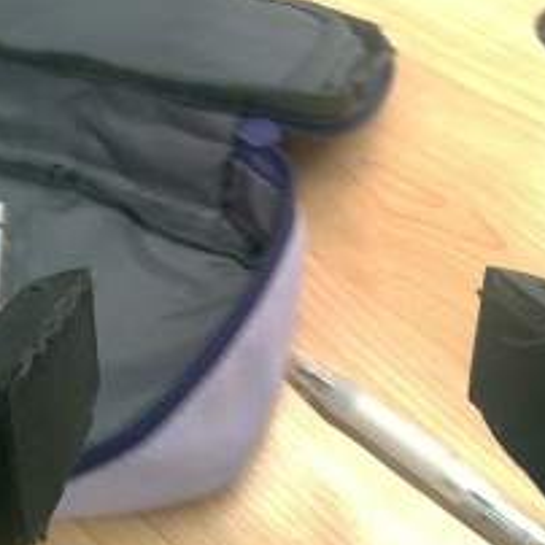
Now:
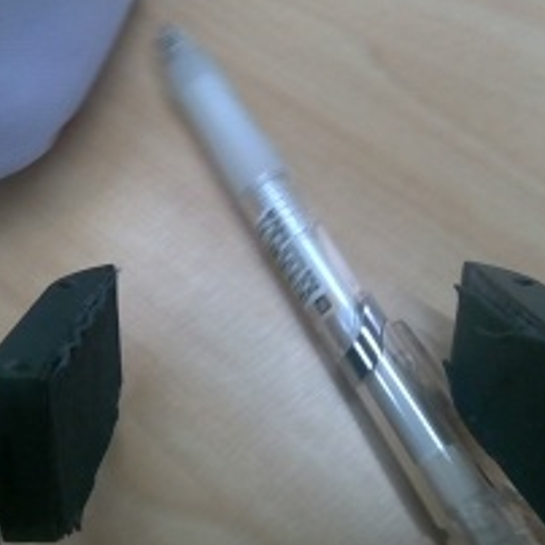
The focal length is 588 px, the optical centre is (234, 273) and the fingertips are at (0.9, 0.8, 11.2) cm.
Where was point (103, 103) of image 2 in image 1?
[271, 422]
